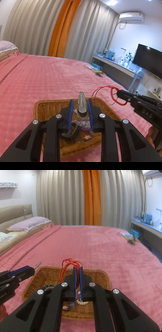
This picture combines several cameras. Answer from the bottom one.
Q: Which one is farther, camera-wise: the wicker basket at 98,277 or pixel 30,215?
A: Pixel 30,215.
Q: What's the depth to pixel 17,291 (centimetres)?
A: 22.5 centimetres.
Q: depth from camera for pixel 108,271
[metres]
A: 0.359 metres.
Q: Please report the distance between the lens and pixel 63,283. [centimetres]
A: 8.0 centimetres.
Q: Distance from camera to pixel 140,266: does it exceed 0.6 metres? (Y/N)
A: N.
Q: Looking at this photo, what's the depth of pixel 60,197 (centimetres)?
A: 156.7 centimetres.
